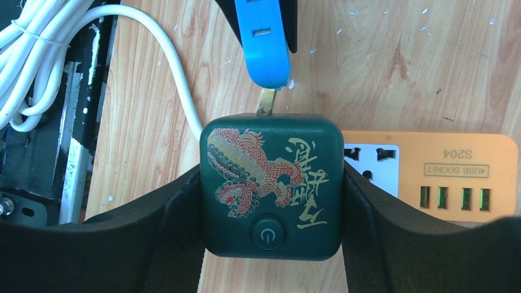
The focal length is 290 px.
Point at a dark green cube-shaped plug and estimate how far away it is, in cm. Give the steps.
Pixel: (272, 159)
Endpoints: (270, 258), (272, 116)
Apparent size = sqrt((272 - 270)^2 + (258 - 116)^2) = 142 px
Physical size: about 5.6 cm
Depth = focal length * physical size / apparent size = 290 * 5.6 / 142 = 11.4 cm
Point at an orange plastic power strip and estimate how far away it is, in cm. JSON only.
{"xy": [457, 175], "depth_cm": 15.9}
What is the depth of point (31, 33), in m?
0.194
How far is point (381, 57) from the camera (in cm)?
19.0
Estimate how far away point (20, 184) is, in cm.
23.6
